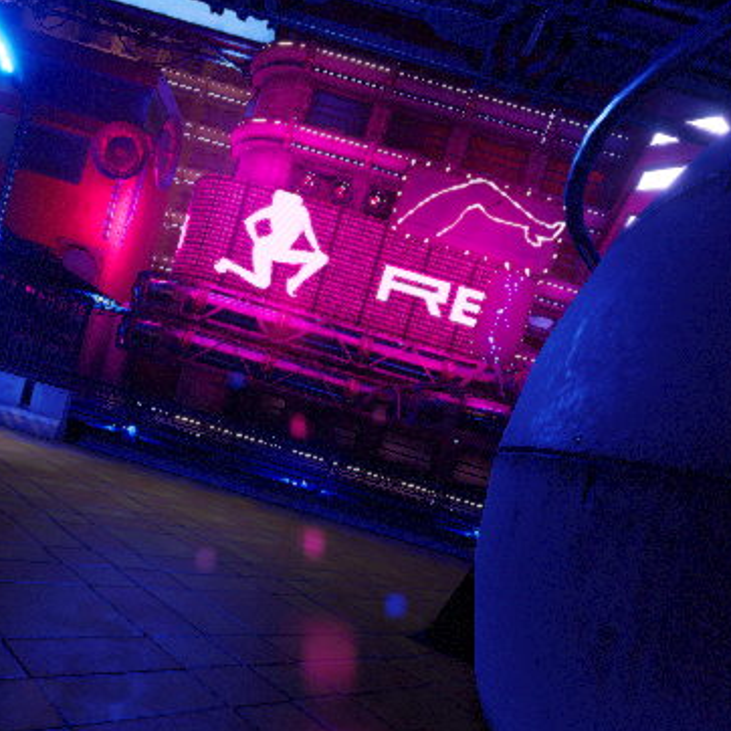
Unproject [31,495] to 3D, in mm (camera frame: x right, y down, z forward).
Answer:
(-3616, 1409, 6520)

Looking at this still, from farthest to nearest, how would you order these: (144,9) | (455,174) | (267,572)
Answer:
(144,9) > (455,174) > (267,572)

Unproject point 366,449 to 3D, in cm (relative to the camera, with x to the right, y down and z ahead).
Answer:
(-8, 553, 4072)

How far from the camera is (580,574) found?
2833mm

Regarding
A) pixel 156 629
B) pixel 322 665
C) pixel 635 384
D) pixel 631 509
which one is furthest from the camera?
pixel 322 665

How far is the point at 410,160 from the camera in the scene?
42.0 metres

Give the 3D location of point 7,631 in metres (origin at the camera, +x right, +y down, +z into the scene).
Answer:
(-1.92, 1.42, 3.11)

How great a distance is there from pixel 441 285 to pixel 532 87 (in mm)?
27799

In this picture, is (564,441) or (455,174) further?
(455,174)

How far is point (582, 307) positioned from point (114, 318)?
172ft

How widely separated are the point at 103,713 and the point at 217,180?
134 feet

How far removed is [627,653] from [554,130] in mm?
44039

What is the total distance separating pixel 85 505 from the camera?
6.85 metres

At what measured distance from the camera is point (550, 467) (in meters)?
3.32

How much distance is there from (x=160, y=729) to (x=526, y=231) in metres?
40.7

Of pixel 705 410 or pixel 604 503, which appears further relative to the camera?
pixel 604 503

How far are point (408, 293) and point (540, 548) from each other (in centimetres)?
3743

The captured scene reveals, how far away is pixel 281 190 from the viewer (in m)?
40.5

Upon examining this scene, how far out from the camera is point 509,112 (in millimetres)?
42823

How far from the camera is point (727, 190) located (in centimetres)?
325

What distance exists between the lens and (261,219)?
40.2 metres

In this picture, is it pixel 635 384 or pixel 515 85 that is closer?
pixel 635 384

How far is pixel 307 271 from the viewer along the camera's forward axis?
131 ft
